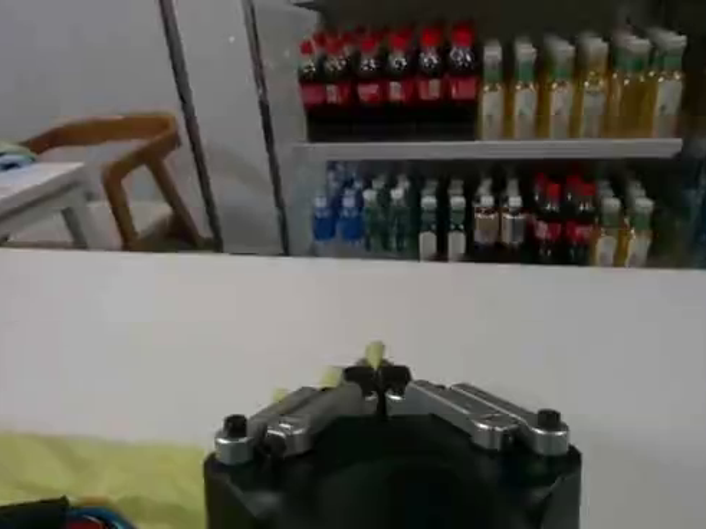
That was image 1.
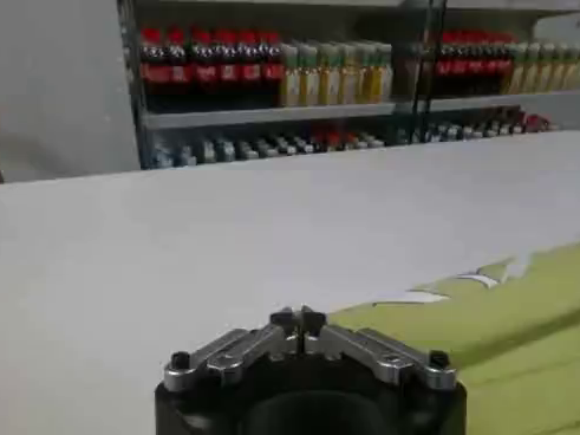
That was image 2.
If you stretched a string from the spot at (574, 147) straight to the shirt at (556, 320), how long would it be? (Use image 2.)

It's about 0.568 m.

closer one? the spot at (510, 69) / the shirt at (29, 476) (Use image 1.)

The shirt at (29, 476) is closer.

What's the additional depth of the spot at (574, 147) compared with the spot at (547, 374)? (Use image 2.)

The spot at (574, 147) is farther by 0.467 m.

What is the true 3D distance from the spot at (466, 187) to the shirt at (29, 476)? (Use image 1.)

It comes to 1.190 m.

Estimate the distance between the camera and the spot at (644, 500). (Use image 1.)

0.239 m.

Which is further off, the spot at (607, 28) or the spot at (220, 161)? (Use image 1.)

the spot at (220, 161)

